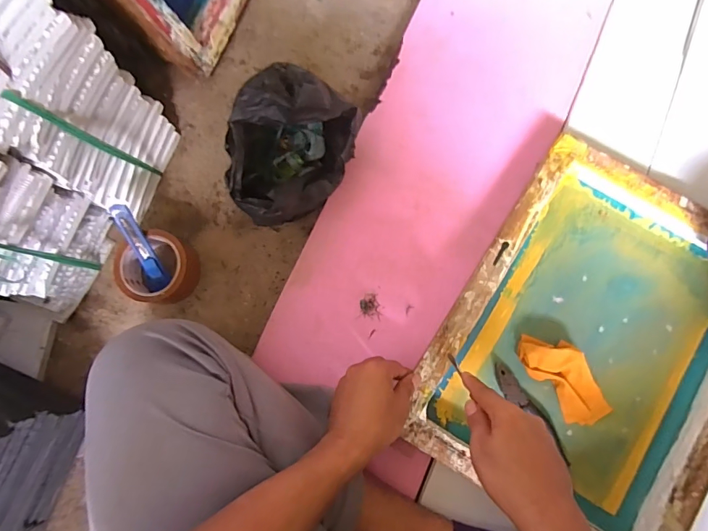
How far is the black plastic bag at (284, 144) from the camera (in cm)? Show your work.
Edges: (280, 62), (280, 225)
Physical span across the line of sight ~ 21.3 cm
Span in the image = 225 - 62 = 163 px
Focal length ~ 420 px
Depth = focal length * physical span / span in the image = 420 * 21.3 / 163 = 54.9 cm
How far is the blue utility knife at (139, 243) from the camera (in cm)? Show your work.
Edges: (113, 204), (162, 289)
Physical span across the line of sight ~ 13.3 cm
Span in the image = sqrt((162 - 113)**2 + (289 - 204)**2) = 98 px
Depth = focal length * physical span / span in the image = 420 * 13.3 / 98 = 57.0 cm
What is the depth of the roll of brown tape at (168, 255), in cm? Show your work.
Edges: (112, 266), (200, 266)
Physical span across the line of sight ~ 12.4 cm
Span in the image = 200 - 112 = 88 px
Depth = focal length * physical span / span in the image = 420 * 12.4 / 88 = 59.2 cm
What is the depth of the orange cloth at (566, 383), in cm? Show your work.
Edges: (523, 334), (593, 424)
Physical span across the line of sight ~ 14.9 cm
Span in the image = sqrt((593 - 523)**2 + (424 - 334)**2) = 114 px
Depth = focal length * physical span / span in the image = 420 * 14.9 / 114 = 54.9 cm
